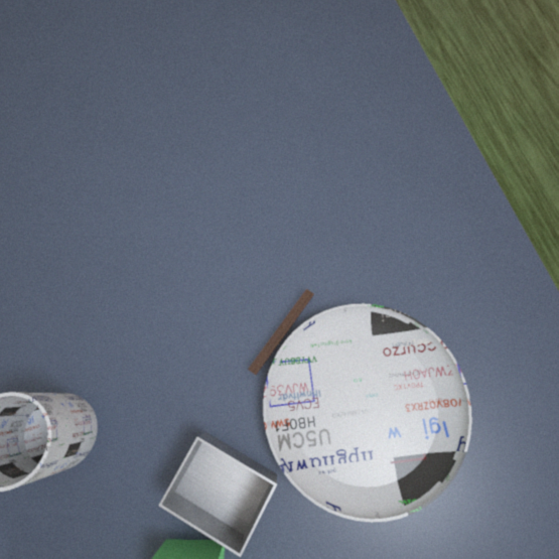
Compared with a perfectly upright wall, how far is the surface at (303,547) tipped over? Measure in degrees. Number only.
90
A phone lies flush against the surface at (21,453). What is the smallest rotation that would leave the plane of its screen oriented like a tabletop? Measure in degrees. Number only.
89
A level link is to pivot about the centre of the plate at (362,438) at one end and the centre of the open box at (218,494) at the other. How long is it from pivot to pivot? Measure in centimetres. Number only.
13.4
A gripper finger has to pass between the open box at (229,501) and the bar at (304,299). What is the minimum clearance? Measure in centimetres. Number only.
6.2
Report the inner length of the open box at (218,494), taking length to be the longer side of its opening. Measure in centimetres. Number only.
6.6
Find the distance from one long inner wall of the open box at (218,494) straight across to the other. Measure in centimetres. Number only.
5.1
